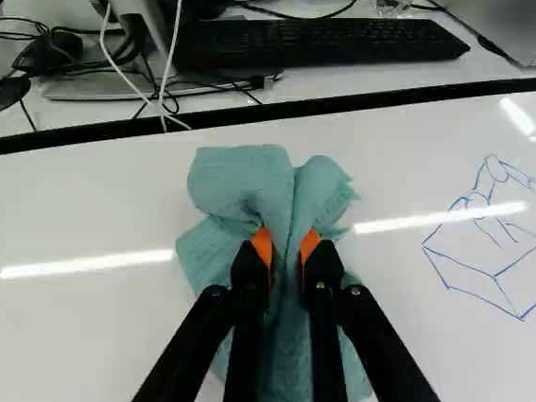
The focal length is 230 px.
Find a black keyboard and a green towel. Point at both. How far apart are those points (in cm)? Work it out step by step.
Black keyboard: pixel (325, 43), depth ~ 33.2 cm
Green towel: pixel (245, 183), depth ~ 17.0 cm
Difference in the image plane ~ 23.4 cm
Depth difference = 33.2 - 17.0 = 16.2 cm
Straight-line distance = sqrt(difference in the image plane**2 + depth difference**2) = sqrt(23.4**2 + 16.2**2) = 28.5 cm
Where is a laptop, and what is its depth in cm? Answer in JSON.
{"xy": [499, 3], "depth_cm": 34.9}
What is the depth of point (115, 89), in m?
0.307
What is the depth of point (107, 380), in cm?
15.3
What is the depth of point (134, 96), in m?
0.299
